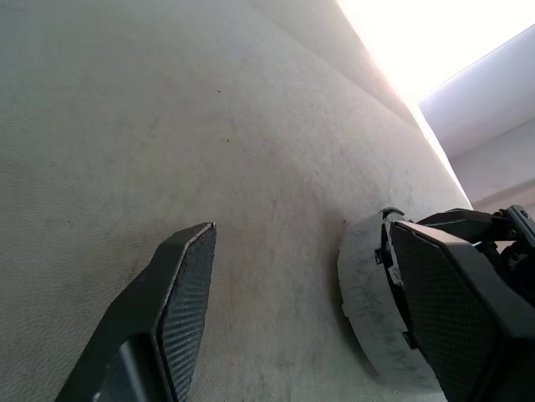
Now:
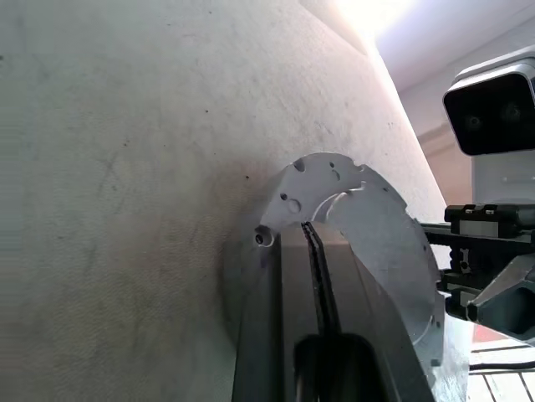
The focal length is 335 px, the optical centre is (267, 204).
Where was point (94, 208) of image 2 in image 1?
[269, 228]
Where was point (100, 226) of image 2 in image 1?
[273, 239]
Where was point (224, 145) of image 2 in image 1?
[328, 197]
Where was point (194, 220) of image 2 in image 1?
[316, 245]
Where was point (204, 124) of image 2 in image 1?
[315, 182]
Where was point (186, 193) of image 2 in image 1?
[311, 227]
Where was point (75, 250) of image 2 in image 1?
[264, 251]
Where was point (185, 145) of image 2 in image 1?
[307, 195]
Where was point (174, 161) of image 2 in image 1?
[302, 205]
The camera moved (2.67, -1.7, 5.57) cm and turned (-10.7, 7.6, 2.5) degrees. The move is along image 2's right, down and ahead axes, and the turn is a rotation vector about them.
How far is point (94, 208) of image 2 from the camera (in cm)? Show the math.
Match in image 1: (269, 228)
Lens distortion: small
Corrected for the turn = (269, 228) rotated by (10.7, -7.6, -2.5) degrees = (224, 166)
Shift in x = 224 - 94 = 130 px
Pixels from centre = 224 - 267 = -43 px
Depth = (focal length * move right - pixels from centre * move ahead) / shift = (335 * 2.67 - (-43) * 5.57) / 130 = (894.45 - (-239.51)) / 130 = 1133.96 / 130 = 8.7 cm
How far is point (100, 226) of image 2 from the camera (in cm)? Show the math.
Match in image 1: (273, 239)
Lens distortion: small
Corrected for the turn = (273, 239) rotated by (10.7, -7.6, -2.5) degrees = (228, 177)
Shift in x = 228 - 100 = 128 px
Pixels from centre = 228 - 267 = -39 px
Depth = (focal length * move right - pixels from centre * move ahead) / shift = (335 * 2.67 - (-39) * 5.57) / 128 = (894.45 - (-217.23)) / 128 = 1111.68 / 128 = 8.7 cm
